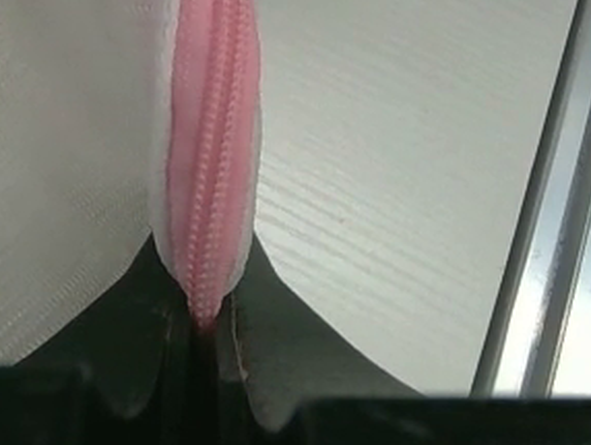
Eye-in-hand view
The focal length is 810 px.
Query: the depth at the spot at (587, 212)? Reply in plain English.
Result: Roughly 284 millimetres from the viewpoint.
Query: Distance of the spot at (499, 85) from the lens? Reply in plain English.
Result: It's roughly 283 millimetres from the lens.
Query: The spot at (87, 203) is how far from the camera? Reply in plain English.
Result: 224 millimetres or so.
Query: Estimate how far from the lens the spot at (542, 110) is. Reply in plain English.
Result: Close to 287 millimetres.
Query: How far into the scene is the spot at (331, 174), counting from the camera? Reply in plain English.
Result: Its depth is about 253 millimetres.
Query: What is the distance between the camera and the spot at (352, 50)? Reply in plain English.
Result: It's about 265 millimetres away.
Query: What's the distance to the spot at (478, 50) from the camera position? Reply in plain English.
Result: Approximately 283 millimetres.
